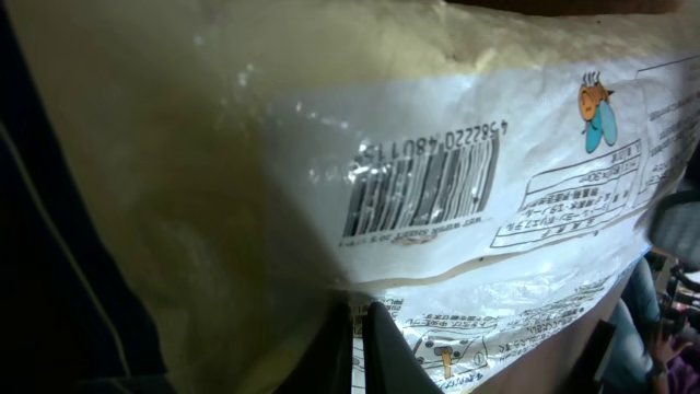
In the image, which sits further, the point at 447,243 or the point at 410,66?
the point at 447,243

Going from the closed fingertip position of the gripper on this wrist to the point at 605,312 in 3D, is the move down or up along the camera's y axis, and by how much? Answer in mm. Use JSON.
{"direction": "down", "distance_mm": 139}

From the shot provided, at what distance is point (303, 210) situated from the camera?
0.260 ft

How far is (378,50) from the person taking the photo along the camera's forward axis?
71 millimetres

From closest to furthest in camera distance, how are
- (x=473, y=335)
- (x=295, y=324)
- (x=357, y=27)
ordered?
(x=357, y=27)
(x=295, y=324)
(x=473, y=335)

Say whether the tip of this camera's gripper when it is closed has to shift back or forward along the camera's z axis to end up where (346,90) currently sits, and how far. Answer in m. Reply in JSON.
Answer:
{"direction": "back", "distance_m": 0.025}

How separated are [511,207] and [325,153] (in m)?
0.057

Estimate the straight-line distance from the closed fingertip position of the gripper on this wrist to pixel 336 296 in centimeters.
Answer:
0.8

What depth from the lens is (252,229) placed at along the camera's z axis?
0.082 m

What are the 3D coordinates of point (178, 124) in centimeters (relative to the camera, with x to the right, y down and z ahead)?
(-3.4, -1.4, 6.9)

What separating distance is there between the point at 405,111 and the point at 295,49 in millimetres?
25

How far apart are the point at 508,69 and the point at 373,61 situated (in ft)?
0.109

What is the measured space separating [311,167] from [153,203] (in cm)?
3.3

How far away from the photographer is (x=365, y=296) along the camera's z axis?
0.099 meters

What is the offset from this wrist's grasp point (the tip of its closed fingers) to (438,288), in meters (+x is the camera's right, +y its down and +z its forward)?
(0.027, -0.006, 0.014)

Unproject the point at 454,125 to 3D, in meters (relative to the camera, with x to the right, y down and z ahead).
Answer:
(0.023, -0.016, 0.079)

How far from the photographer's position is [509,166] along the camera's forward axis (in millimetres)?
91

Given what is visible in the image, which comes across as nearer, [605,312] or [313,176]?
[313,176]

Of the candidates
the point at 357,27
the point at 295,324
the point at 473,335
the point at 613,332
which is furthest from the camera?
the point at 613,332

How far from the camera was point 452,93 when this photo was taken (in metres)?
0.077

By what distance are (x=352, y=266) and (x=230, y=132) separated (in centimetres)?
4.4

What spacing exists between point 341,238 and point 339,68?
38mm

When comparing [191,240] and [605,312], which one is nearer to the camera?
[191,240]

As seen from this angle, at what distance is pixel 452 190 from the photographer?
87 mm

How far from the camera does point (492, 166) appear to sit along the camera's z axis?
8.8 centimetres

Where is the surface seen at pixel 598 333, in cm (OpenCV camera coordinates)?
(35.3, 19.5, 50.5)

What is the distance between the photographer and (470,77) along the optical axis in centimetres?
7.7
